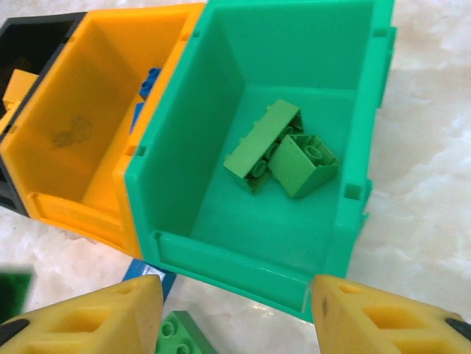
- To slide the green brick near (180,337) away from the green lego near (302,164), which way should I push it, left or right, from the camera's view?
- left
- For a narrow frame that holds only half the photo, right or left, which half should go in so the blue lego near (140,268) is included?
- left
- If the image is turned a quarter turn counterclockwise, does the blue lego near (140,268) end up higher or lower than the green lego near (302,164)?
- lower
- If you rotated this photo by 180 degrees, would the green lego near (302,164) be the higher of the two, compared with the green brick near (180,337)?
- no
